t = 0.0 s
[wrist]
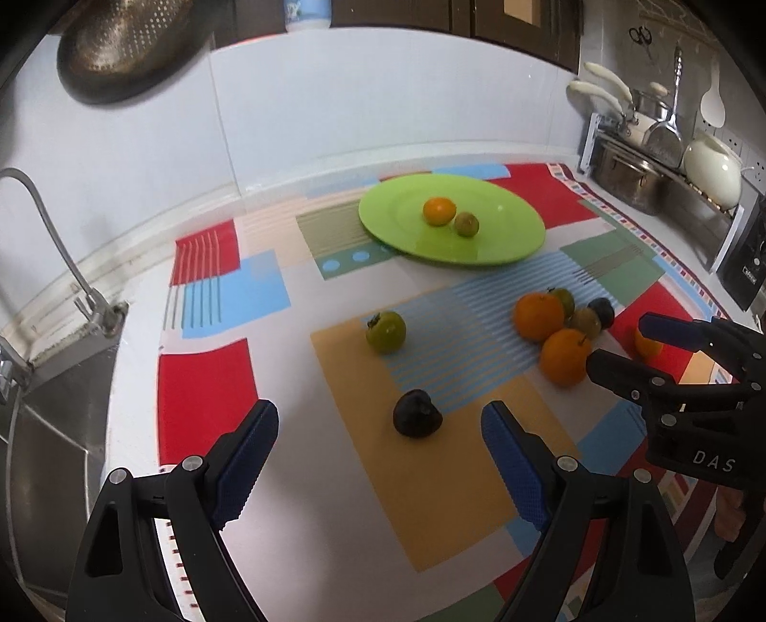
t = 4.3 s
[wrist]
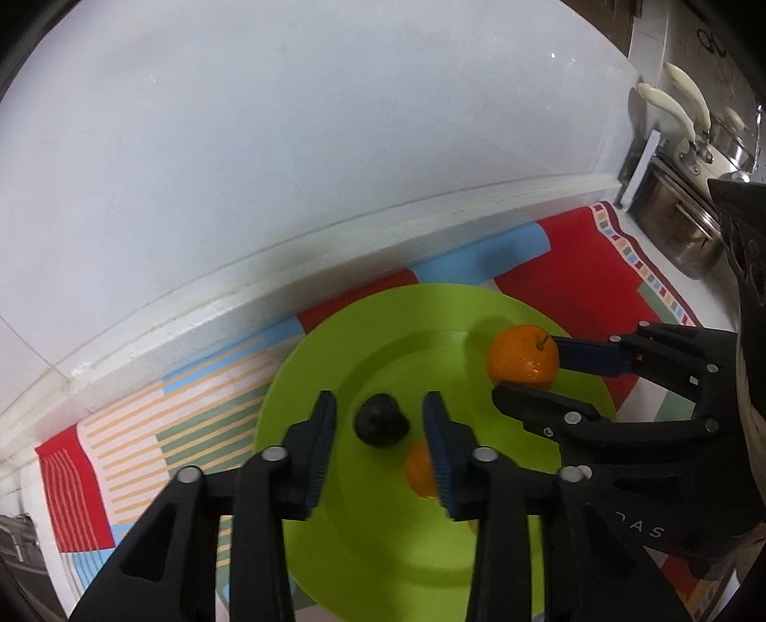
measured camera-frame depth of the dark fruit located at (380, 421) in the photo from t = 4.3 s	5.3 in
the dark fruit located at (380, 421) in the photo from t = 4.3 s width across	1.0 in
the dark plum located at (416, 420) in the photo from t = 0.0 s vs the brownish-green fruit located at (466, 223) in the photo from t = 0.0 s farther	the brownish-green fruit
